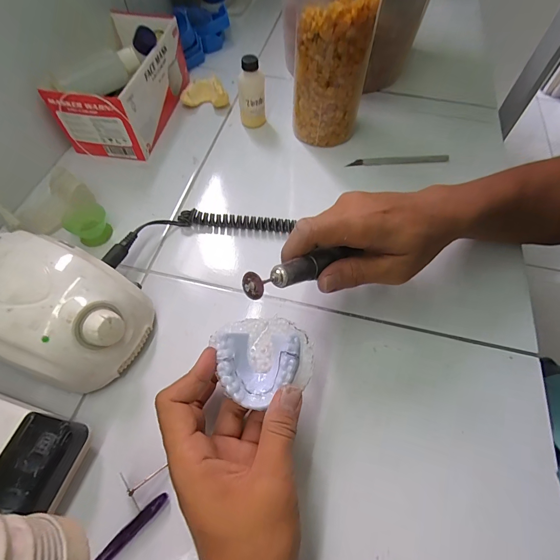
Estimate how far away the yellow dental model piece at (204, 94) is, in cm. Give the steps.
Opposite edges: (180, 97), (229, 98)
Actual size ≈ 7.5 cm
Apparent size = √((229 - 180)² + (98 - 97)²) = 49 px
Focal length ≈ 330 px
Depth = focal length · actual size / apparent size = 330 · 7.5 / 49 = 50.5 cm
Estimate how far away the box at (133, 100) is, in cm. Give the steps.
Opposite edges: (39, 88), (185, 87)
Actual size ≈ 20.3 cm
Apparent size = √((185 - 39)² + (88 - 87)²) = 146 px
Depth = focal length · actual size / apparent size = 330 · 20.3 / 146 = 45.9 cm
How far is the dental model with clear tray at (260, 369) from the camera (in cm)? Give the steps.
Opposite edges: (209, 345), (311, 345)
Actual size ≈ 8.0 cm
Apparent size = 311 - 209 = 102 px
Depth = focal length · actual size / apparent size = 330 · 8.0 / 102 = 25.9 cm
